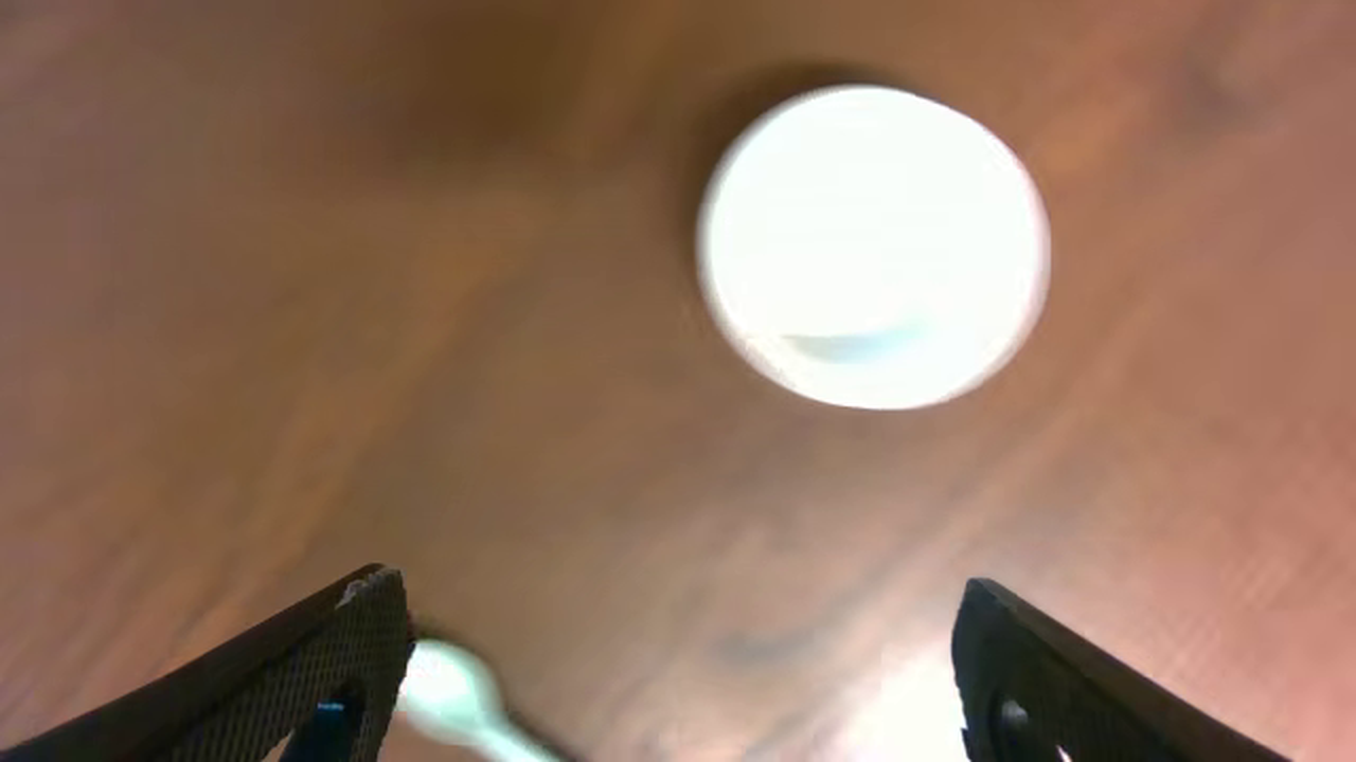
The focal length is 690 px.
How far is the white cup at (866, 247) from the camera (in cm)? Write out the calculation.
Actual size ≈ 15.6 cm
Edge pixels: (696, 247), (1049, 247)
Size in pixels = 1049 − 696 = 353 px
Distance from the camera = focal length × actual size / size in pixels = 690 × 15.6 / 353 = 30.5 cm
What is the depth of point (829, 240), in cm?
30.2
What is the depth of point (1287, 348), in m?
0.297
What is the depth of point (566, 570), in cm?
31.0
